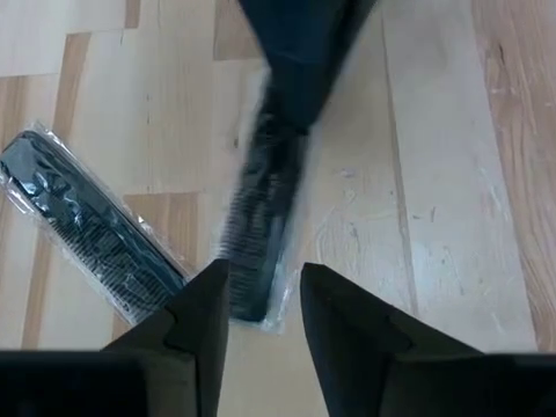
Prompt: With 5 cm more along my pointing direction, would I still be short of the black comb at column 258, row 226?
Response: Yes

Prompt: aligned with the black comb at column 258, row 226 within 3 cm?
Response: Yes

